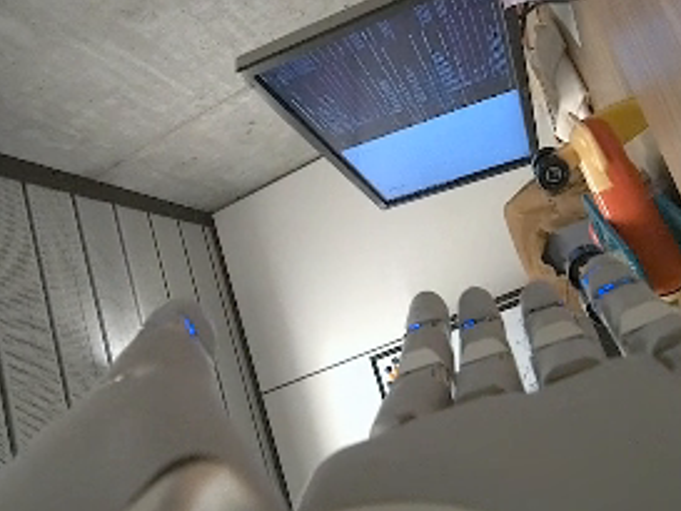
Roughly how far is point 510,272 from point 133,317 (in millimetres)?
1491

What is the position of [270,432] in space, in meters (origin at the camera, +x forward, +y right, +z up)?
(2.572, -0.323, -0.756)

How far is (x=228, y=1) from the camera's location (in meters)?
1.542

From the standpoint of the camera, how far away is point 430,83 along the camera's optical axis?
845 mm

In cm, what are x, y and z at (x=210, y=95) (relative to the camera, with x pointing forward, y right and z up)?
(192.2, -44.7, 50.7)

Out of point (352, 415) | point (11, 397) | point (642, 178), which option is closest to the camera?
point (642, 178)

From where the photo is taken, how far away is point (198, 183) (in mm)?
2459

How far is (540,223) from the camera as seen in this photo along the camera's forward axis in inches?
70.03

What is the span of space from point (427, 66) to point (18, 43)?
115.0 centimetres

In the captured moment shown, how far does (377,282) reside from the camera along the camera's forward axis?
2472 millimetres

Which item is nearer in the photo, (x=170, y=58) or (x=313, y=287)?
(x=170, y=58)

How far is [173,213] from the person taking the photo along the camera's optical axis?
251.6 cm

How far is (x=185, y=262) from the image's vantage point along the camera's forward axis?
8.060 ft

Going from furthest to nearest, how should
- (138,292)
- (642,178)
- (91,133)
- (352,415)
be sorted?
(352,415), (138,292), (91,133), (642,178)

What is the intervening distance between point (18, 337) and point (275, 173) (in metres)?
1.340

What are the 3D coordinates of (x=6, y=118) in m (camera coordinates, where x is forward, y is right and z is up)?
(1.651, -0.983, 0.371)

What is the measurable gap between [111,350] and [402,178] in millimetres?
1272

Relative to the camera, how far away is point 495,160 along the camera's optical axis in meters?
1.112

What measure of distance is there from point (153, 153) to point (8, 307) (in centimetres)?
73.6

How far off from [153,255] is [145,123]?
55.5cm

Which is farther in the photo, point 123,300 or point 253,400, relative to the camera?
point 253,400

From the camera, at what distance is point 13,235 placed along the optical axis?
1.733m
